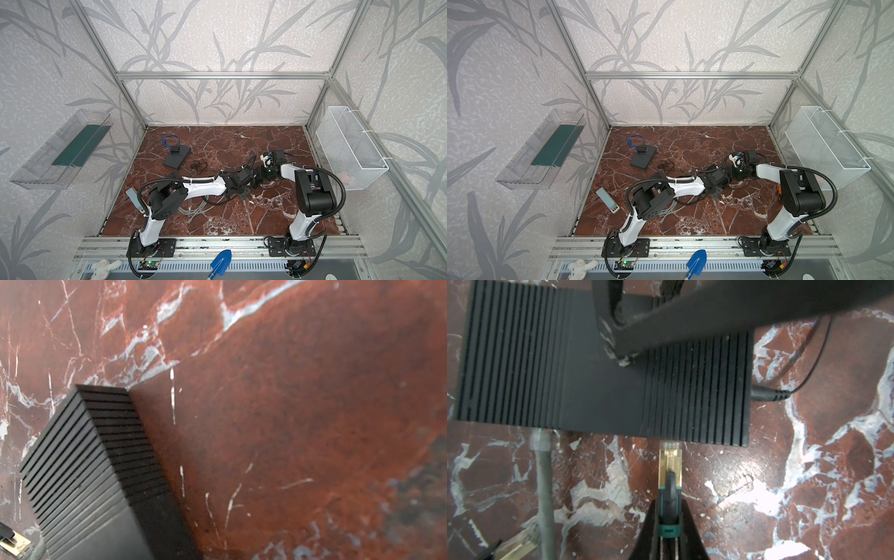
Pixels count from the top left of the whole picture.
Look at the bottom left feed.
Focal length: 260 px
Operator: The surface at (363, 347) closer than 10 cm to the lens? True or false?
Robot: True.
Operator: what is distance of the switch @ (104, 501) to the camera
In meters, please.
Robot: 0.089 m.
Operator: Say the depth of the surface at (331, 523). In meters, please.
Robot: 0.083 m.
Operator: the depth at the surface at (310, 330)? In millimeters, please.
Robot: 87 mm.
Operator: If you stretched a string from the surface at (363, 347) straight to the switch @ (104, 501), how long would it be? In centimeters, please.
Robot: 9.3 cm.
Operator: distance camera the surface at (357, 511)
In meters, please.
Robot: 0.081 m.
